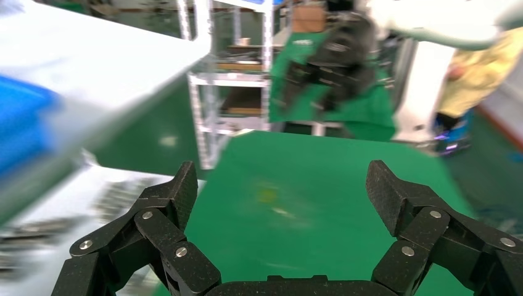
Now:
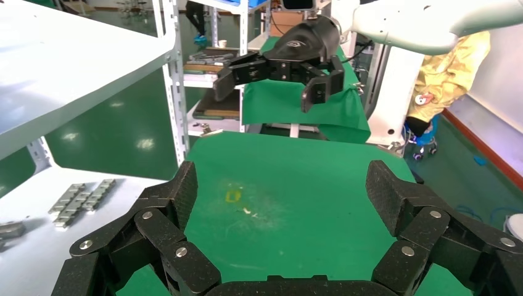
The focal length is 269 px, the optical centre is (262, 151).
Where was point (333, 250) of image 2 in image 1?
[366, 251]
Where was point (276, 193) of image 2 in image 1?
[306, 194]
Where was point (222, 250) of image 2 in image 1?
[256, 249]
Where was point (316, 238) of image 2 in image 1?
[348, 239]
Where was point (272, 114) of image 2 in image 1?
[297, 111]
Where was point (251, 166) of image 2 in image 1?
[281, 166]
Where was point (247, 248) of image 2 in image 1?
[281, 247]
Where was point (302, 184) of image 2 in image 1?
[332, 184]
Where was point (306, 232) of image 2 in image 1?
[338, 232]
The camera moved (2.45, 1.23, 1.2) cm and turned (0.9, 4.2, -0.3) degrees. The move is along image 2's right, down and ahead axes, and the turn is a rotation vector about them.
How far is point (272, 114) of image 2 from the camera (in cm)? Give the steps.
Same point in image 1: (297, 111)
Lens distortion: small
With the camera's turn undone = (297, 111) rotated by (-0.9, -4.2, 0.3) degrees = (277, 116)
Disparity in x = 277 − 272 = 5 px, too small to triangulate
Estimated depth ≈ 144.7 cm
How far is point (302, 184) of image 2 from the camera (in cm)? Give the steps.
Same point in image 1: (332, 184)
Lens distortion: small
With the camera's turn undone = (332, 184) rotated by (-0.9, -4.2, 0.3) degrees = (311, 188)
Disparity in x = 311 − 302 = 9 px, too small to triangulate
Estimated depth ≈ 64.5 cm
